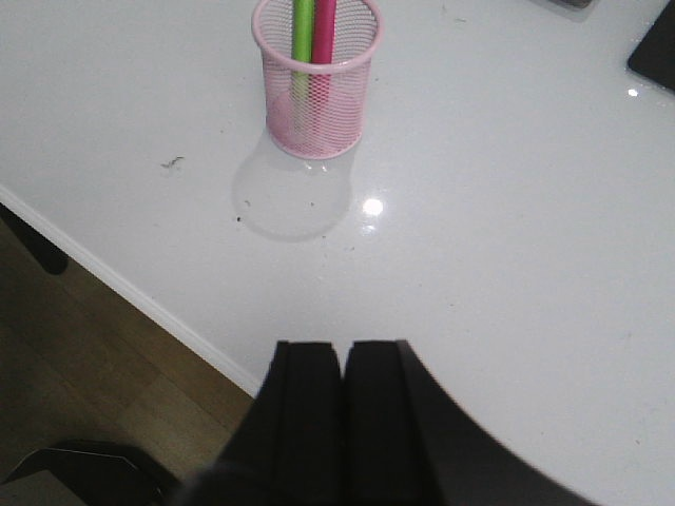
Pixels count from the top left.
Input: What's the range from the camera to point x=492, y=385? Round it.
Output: 34 cm
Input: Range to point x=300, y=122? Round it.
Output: 39 cm
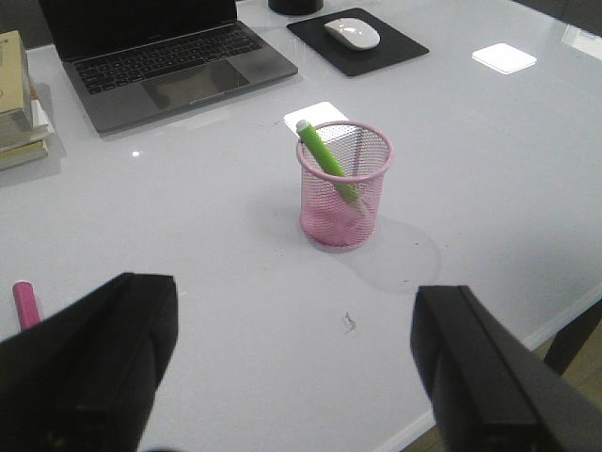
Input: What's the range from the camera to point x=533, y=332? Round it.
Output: 40 cm
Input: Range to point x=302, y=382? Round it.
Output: 37 cm
